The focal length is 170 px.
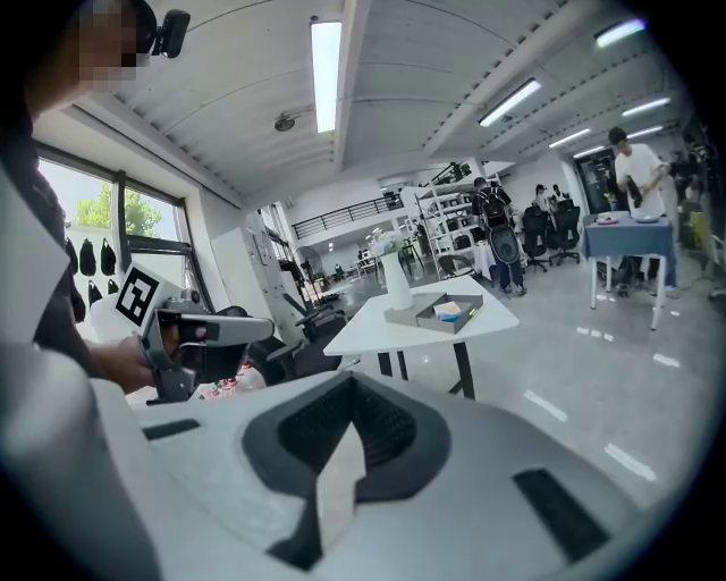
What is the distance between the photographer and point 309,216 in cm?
540.2

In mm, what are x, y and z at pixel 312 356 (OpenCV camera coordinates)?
(-312, 482, 1154)

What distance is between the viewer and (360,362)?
1785 mm

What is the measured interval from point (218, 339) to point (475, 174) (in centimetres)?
537.9

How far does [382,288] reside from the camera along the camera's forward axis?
3.723 metres

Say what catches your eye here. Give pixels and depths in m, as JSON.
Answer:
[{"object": "package", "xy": [454, 310], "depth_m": 0.572}]

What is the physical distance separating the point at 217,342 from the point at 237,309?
1.398m

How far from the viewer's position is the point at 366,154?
2.705m

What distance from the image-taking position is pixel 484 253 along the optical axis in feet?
7.386

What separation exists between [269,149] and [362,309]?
2422 millimetres

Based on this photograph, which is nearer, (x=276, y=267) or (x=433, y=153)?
(x=276, y=267)

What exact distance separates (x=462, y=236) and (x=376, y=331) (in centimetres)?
318.9

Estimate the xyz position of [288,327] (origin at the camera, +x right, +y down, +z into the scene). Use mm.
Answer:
(-867, 489, 2086)

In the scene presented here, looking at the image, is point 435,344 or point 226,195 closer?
point 435,344

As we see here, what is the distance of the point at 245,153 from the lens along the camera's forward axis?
1.635 metres

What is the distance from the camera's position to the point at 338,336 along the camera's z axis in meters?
0.774

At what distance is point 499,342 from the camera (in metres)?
1.239

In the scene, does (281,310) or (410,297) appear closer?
(410,297)
